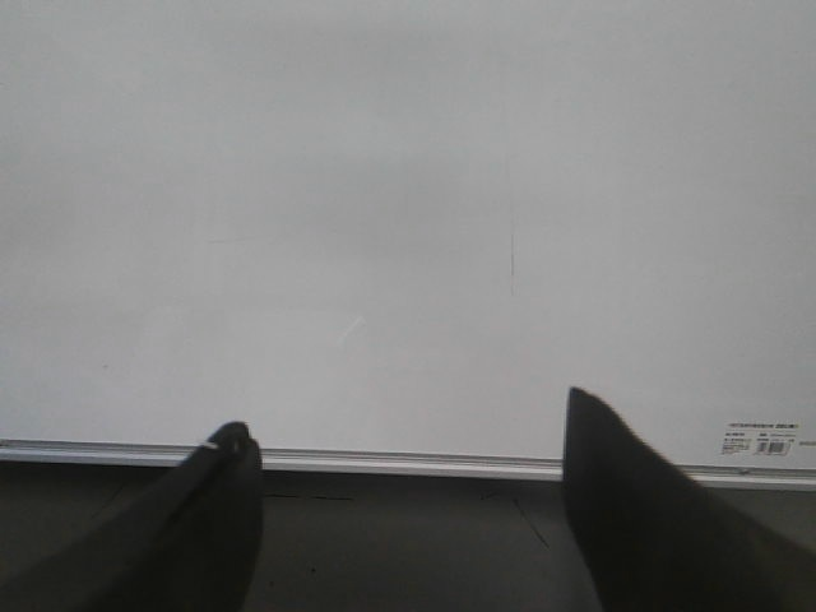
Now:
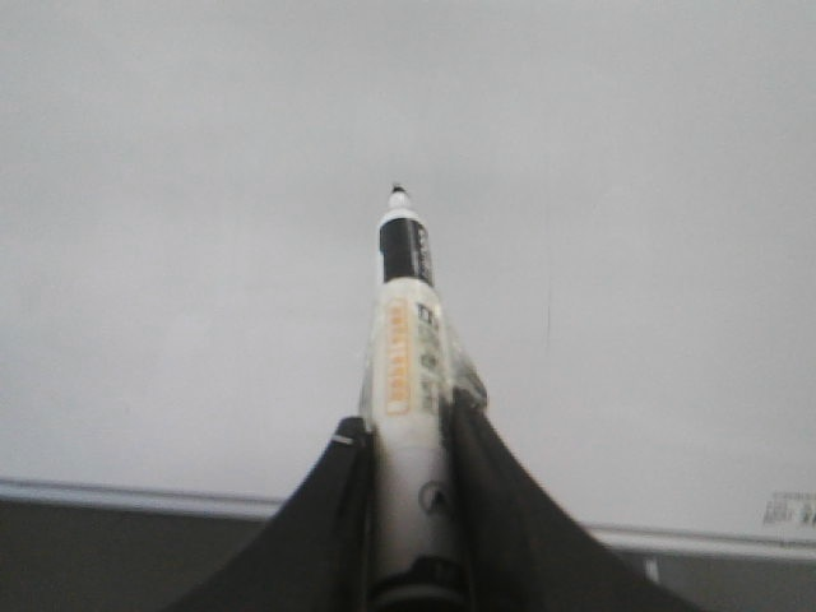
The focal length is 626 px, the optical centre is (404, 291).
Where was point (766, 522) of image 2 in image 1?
[725, 451]
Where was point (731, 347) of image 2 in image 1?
[683, 278]
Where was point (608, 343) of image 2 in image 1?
[568, 278]
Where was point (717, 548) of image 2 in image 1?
hidden
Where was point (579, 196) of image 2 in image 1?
[535, 133]
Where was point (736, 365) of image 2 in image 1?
[689, 295]
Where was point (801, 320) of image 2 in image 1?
[747, 249]
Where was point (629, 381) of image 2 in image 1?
[589, 316]
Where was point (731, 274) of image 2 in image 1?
[680, 206]
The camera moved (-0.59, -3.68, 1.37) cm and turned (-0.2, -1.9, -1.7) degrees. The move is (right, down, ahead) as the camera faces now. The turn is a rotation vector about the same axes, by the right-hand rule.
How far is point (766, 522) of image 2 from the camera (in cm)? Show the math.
In image 1: (725, 451)
Lens distortion: small
Corrected for the turn = (725, 451) rotated by (0.2, 1.9, 1.7) degrees = (746, 461)
Shift in y = 461 - 522 = -61 px
Pixels from centre = 461 - 291 = 170 px
Depth = (focal length * move down - pixels from centre * move ahead) / shift = (626 * (-3.68) - 170 * 1.37) / (-61) = (-2303.68 - 232.9) / (-61) = -2536.58 / (-61) = 41.6 cm
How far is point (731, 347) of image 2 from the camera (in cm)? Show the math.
In image 1: (683, 278)
Lens distortion: small
Corrected for the turn = (683, 278) rotated by (0.2, 1.9, 1.7) degrees = (709, 284)
Shift in y = 284 - 347 = -63 px
Pixels from centre = 284 - 291 = -7 px
Depth = (focal length * move down - pixels from centre * move ahead) / shift = (626 * (-3.68) - (-7) * 1.37) / (-63) = (-2303.68 - (-9.59)) / (-63) = -2294.09 / (-63) = 36.4 cm
